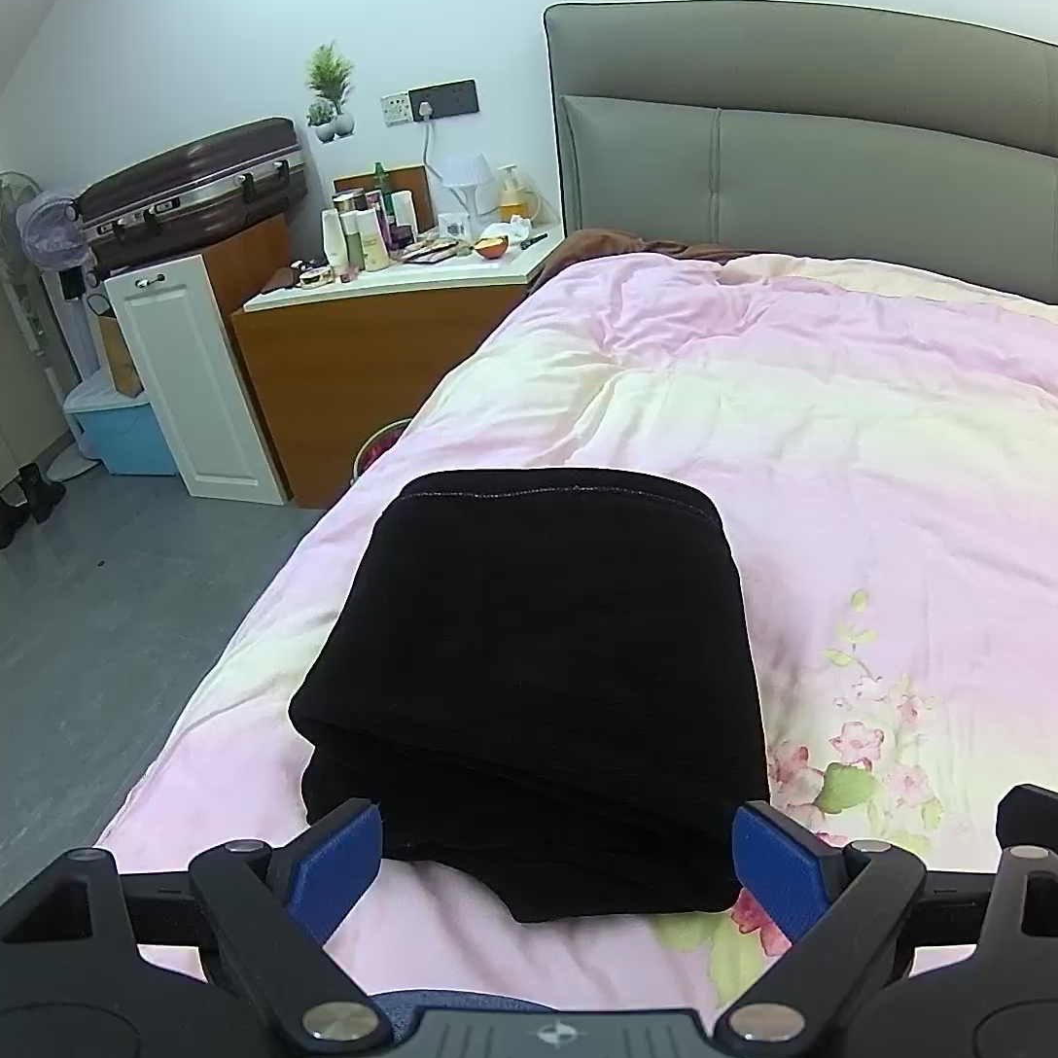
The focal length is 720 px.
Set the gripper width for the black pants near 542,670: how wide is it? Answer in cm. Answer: 23.4cm
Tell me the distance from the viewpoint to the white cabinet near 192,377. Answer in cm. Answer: 168.0cm
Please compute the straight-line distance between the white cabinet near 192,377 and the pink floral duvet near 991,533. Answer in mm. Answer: 1859mm
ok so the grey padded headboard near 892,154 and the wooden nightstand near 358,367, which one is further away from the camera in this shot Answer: the wooden nightstand
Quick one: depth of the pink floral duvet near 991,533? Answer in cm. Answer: 49.2cm
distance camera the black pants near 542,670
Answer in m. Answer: 0.341m
